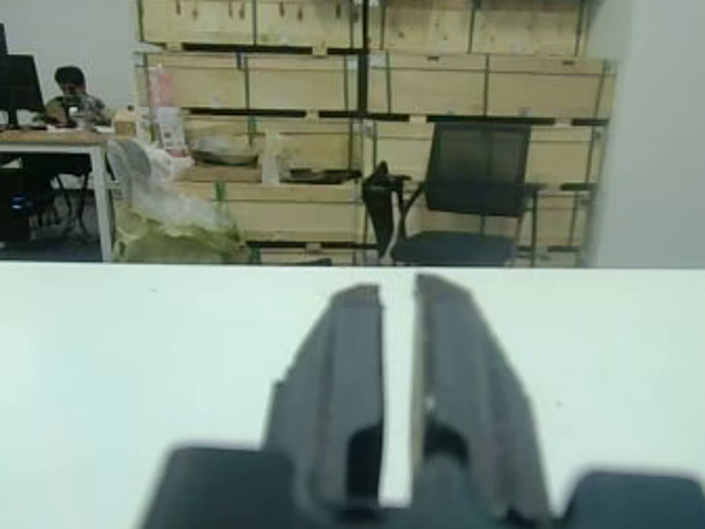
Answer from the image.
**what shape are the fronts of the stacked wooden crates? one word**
Rectangular

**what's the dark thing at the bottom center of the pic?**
It's a two-fingered gripper.

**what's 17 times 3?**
17 times 3 is 51.

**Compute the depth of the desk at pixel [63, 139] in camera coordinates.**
2.81 meters

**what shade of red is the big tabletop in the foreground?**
Not red, it's white

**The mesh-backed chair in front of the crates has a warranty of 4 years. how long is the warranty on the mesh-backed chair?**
The chair's warranty is 4 years.

